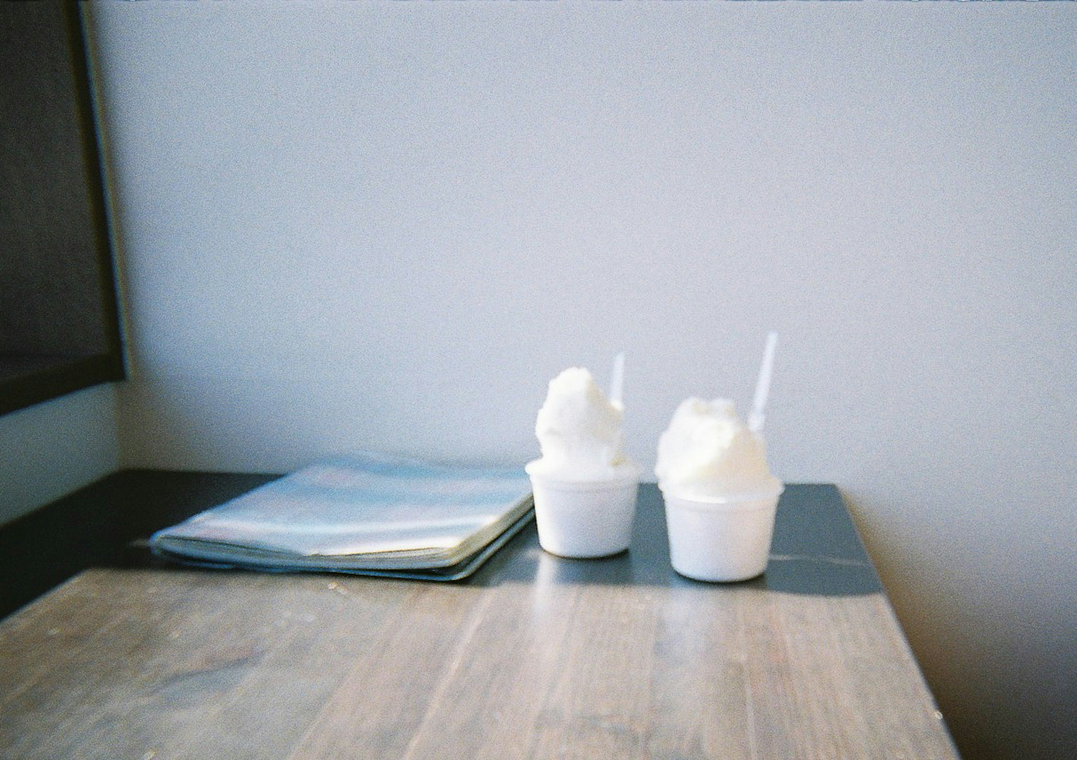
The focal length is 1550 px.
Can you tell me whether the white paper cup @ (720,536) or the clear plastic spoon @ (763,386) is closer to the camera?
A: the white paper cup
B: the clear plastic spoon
A
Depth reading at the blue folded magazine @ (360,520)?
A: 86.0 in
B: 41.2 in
B
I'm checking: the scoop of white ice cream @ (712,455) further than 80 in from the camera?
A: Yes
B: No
B
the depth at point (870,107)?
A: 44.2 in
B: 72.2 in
A
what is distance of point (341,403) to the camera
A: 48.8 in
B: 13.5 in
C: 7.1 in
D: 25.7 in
A
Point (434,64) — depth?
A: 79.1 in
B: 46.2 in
B
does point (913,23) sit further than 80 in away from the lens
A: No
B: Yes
A
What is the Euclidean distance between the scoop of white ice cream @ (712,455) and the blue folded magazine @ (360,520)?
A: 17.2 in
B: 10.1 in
B
